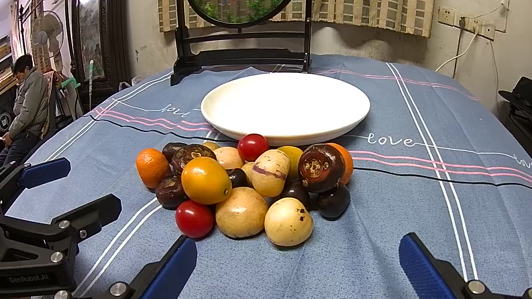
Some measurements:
Q1. Someone behind the camera is looking at the red tomato at pixel x=194, y=219. Which way should they turn their head to see the pale yellow fruit at pixel x=289, y=221, left or right?
[A] left [B] right
A1. [B] right

Q2. In this photo, which way should my eyes move to go from the red tomato at pixel x=194, y=219 to the pale yellow fruit at pixel x=289, y=221, left or right?
[A] left [B] right
A2. [B] right

